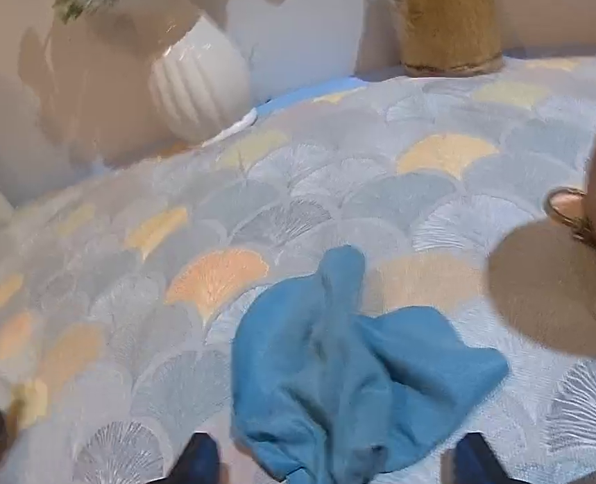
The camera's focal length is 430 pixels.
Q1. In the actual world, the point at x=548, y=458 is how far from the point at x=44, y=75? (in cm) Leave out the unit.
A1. 56.0

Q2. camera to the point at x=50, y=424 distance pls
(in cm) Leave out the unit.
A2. 18.1

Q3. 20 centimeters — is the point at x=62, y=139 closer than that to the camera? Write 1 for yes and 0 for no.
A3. 0

